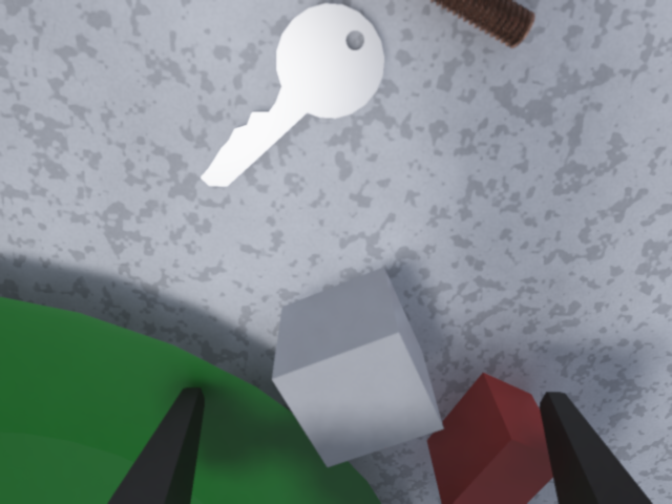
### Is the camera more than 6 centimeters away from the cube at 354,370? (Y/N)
Y

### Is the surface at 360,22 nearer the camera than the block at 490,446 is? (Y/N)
Y

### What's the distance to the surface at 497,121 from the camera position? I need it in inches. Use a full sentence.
In camera coordinates, the surface at 497,121 has a depth of 4.7 inches.

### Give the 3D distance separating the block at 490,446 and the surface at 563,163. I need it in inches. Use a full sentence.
distance from the block at 490,446 to the surface at 563,163 is roughly 2.9 inches

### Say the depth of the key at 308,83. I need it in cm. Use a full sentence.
The camera sees the key at 308,83 at a depth of 11.2 centimeters.

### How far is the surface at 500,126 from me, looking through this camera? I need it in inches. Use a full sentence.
Measured from the camera, the surface at 500,126 is 4.7 inches away.

